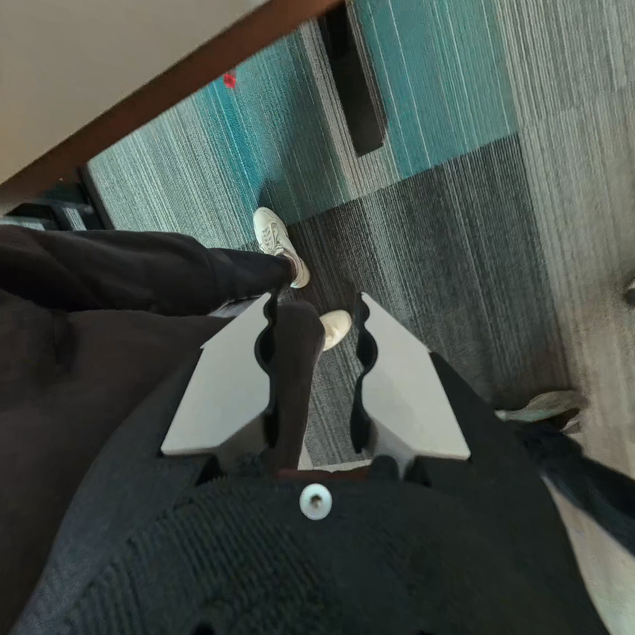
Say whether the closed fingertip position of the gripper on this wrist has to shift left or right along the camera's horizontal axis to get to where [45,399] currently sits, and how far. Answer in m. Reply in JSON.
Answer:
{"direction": "left", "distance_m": 0.147}

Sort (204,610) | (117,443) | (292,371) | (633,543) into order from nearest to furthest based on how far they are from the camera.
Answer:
1. (204,610)
2. (117,443)
3. (292,371)
4. (633,543)

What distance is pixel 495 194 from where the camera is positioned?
74.4cm

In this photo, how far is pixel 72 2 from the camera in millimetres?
201

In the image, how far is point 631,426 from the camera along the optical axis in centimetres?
80.3

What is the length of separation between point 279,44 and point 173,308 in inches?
34.59

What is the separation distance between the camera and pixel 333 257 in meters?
0.883

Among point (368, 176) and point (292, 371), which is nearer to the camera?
point (292, 371)

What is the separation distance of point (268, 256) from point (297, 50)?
60.7 centimetres

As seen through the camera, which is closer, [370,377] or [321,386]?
[370,377]

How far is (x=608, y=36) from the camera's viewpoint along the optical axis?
0.624m

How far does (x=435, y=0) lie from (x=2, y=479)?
3.708ft

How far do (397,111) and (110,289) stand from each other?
85.0 centimetres

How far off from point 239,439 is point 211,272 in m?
0.435

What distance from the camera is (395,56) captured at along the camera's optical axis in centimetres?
72.2

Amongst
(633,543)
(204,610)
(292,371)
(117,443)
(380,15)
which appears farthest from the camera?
(380,15)

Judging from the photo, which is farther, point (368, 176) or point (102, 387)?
point (368, 176)

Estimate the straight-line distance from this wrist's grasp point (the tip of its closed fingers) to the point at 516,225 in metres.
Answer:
0.856

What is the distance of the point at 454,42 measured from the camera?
0.688 meters

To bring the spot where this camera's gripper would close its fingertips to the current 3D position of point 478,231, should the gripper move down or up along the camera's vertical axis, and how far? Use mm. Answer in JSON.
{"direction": "up", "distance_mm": 236}

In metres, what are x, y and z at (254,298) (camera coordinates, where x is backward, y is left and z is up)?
(-0.641, 0.151, 0.046)

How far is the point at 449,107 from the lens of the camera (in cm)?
72.2

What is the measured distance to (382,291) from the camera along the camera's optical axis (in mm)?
873

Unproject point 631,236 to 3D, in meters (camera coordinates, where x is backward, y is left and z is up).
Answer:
(-0.699, -0.825, 0.211)

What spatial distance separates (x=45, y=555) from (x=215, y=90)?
3.647 ft

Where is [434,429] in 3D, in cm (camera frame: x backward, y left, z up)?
(-6.7, -2.9, -2.8)

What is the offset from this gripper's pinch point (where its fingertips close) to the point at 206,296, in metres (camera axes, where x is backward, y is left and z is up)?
(-0.297, 0.187, 0.022)
